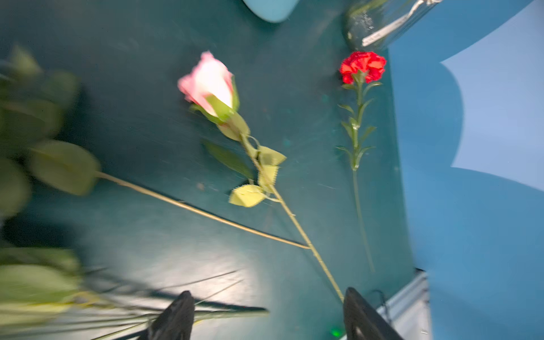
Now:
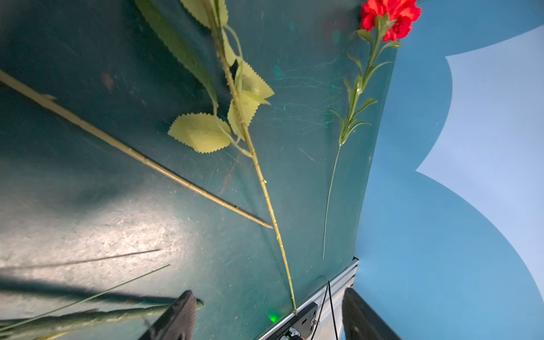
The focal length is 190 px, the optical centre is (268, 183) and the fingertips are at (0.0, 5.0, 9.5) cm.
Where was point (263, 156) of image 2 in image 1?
[290, 198]
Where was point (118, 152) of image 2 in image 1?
[207, 218]
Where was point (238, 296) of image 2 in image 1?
[295, 308]
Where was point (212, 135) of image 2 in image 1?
[253, 195]
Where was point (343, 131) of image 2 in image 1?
[353, 159]
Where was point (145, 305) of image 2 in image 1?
[233, 310]
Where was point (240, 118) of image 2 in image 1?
[266, 181]
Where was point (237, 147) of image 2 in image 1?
[268, 198]
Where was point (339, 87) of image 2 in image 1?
[339, 129]
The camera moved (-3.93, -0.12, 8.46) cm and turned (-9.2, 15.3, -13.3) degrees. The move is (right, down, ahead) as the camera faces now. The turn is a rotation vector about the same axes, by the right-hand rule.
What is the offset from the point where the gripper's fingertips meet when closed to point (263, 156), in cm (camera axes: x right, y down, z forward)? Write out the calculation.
In image 1: (290, 198)
Lens distortion: small
With the camera's turn undone = (290, 198) rotated by (9.2, -15.3, 13.3) degrees = (239, 166)
Disparity in x = 239 − 263 = -24 px
Pixels from centre = 239 − 268 = -29 px
Depth = (focal length × move right − pixels from centre × move ahead) ÷ disparity = (190 × (-3.93) − (-29) × 8.46) ÷ (-24) = (-746.7 − (-245.34)) ÷ (-24) = -501.36 ÷ (-24) = 20.9 cm
Right of the camera ≈ -0.5 cm
Down from the camera ≈ -2.7 cm
Offset = (right, down, depth) − fingertips = (-0.5, -2.7, 20.9) − (0.0, 5.0, 9.5) = (-0.5, -7.7, 11.4) cm
Is that point where the fingertips would close? no
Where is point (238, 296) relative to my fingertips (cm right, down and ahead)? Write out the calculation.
In image 1: (295, 308)
Lens distortion: small, but non-square pixels can throw off triangulation
Estimated depth ≈ 23.0 cm
Right of the camera ≈ -3.6 cm
Down from the camera ≈ 12.8 cm
Offset = (right, down, depth) − fingertips = (-3.6, 12.8, 23.0) − (0.0, 5.0, 9.5) = (-3.6, 7.8, 13.5) cm
Is that point where the fingertips would close? no
